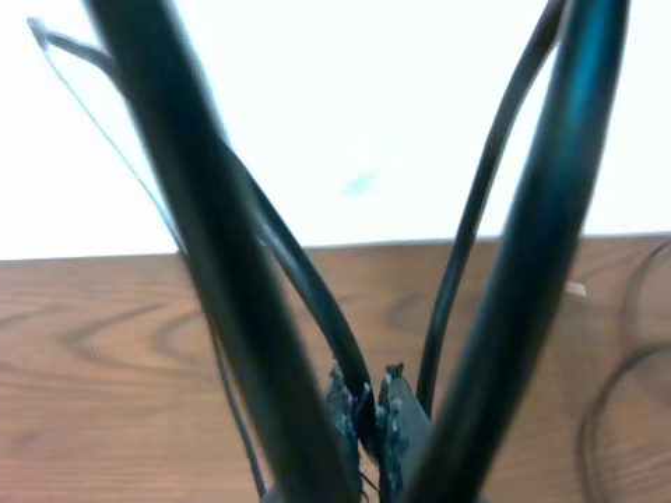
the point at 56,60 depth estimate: 32 cm
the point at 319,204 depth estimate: 46 cm
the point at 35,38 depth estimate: 31 cm
